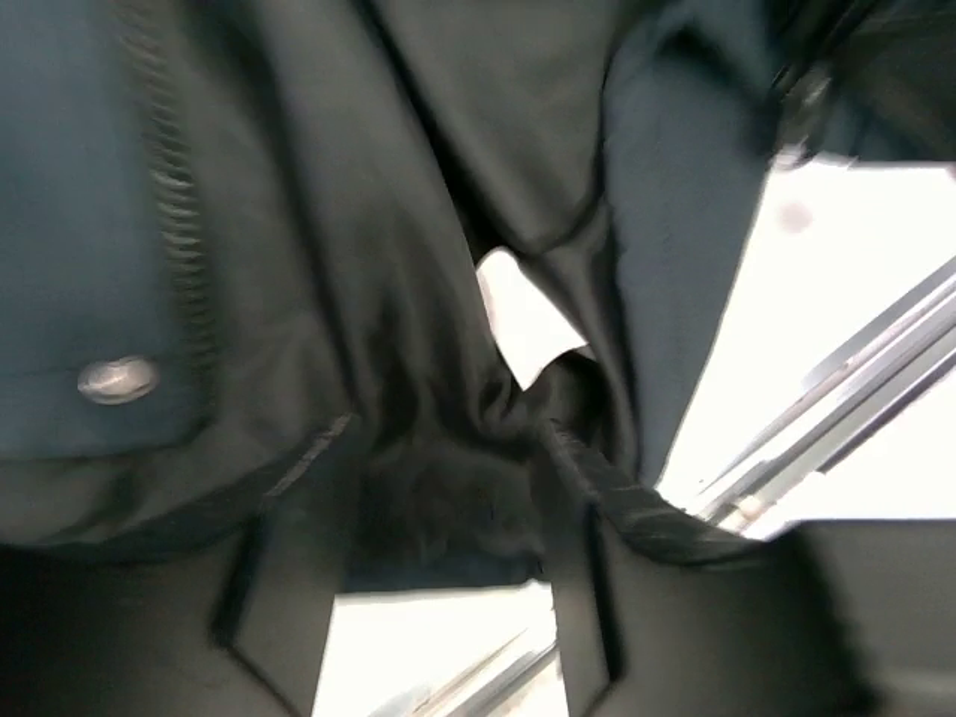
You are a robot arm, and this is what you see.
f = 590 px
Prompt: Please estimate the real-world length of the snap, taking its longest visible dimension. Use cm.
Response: 1.7

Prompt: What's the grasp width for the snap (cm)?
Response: 1.0

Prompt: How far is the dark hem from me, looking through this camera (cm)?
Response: 16.7

